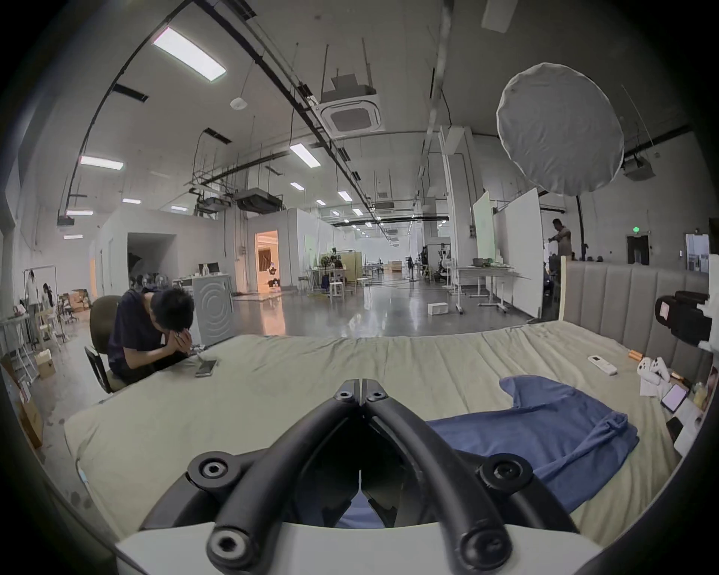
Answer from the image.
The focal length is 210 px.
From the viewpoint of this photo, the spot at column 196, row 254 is 18.6ft away.
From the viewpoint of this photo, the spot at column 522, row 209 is 7.8ft away.
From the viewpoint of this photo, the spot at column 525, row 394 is 1.3ft away.
